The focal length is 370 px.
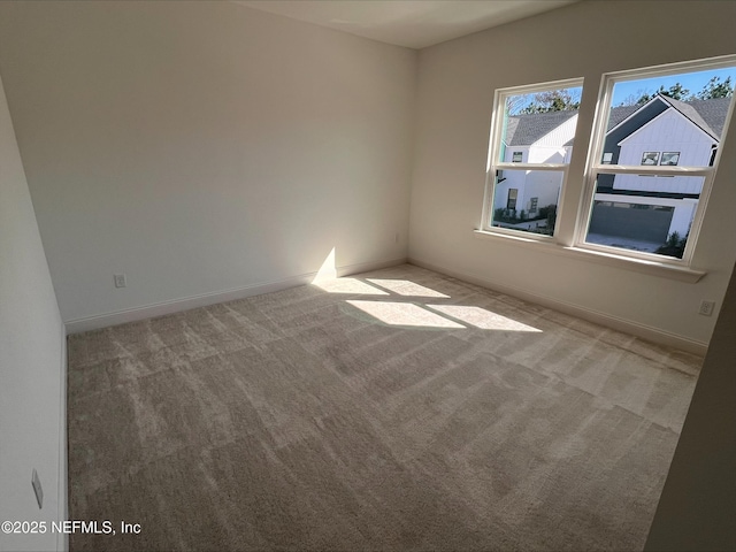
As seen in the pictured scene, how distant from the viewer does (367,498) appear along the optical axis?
65.2 inches

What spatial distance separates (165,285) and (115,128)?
134 centimetres

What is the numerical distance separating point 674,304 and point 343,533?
3032 millimetres

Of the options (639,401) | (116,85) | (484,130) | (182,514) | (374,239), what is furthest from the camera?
(374,239)

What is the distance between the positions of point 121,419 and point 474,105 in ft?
13.6

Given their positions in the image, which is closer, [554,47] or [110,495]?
[110,495]

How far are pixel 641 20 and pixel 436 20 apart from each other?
1.64 meters

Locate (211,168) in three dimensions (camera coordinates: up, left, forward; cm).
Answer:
(98, 143, 340)

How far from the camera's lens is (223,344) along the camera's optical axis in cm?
295

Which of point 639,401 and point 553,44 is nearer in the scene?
point 639,401

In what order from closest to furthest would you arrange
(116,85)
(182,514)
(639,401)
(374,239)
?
(182,514) → (639,401) → (116,85) → (374,239)

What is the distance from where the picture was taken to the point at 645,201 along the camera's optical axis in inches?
120

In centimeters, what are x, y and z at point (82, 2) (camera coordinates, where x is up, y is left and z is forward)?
(190, 199, 259)

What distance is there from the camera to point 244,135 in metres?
3.50

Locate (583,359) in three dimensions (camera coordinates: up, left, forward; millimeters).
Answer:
(-634, -1640, 2836)

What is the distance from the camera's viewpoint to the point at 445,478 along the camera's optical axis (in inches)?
69.4

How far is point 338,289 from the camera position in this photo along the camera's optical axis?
422 centimetres

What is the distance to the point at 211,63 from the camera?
3178 mm

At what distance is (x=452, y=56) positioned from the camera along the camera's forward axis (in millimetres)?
4129

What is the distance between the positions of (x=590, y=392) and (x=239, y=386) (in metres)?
2.28

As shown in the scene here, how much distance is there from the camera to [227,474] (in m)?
1.77

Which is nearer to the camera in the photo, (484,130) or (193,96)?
(193,96)

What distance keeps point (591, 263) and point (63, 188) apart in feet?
14.4
